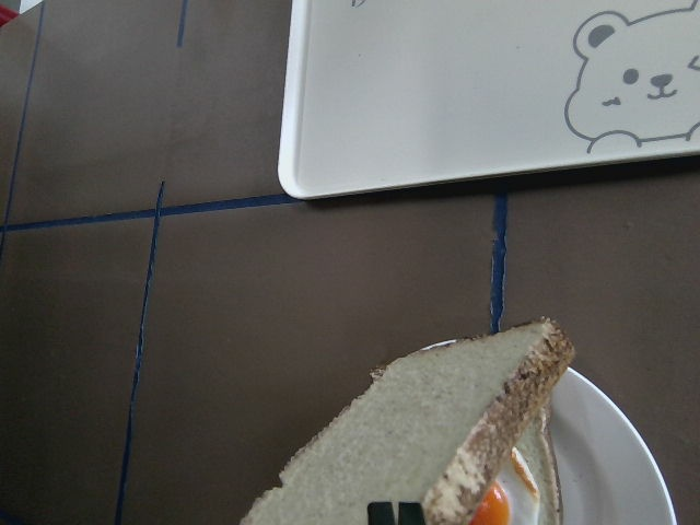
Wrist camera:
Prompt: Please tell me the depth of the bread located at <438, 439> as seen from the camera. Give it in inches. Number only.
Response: 6.8

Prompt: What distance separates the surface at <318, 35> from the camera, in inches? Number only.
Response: 19.2

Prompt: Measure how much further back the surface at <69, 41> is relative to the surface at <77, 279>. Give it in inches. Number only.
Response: 4.9

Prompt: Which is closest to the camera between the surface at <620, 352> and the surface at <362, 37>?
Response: surface at <620, 352>

